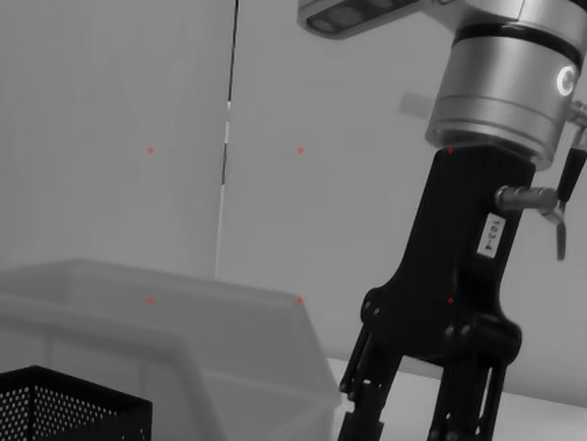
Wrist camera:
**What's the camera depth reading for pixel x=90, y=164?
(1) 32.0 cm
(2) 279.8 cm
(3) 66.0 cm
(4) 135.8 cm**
3

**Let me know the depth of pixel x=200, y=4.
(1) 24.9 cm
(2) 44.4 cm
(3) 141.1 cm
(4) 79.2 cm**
4

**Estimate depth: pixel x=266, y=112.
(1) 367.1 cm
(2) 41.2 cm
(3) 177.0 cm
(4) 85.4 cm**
4

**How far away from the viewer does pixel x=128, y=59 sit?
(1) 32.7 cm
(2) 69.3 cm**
2

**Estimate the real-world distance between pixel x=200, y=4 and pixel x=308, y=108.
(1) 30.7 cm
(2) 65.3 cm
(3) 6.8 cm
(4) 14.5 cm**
4

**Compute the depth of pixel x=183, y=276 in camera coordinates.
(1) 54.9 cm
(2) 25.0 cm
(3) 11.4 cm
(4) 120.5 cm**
1

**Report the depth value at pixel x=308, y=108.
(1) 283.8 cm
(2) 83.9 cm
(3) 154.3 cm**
2

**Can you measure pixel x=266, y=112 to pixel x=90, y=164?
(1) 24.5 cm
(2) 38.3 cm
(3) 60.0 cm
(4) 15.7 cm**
1

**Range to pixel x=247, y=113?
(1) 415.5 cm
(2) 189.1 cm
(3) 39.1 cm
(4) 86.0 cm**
4

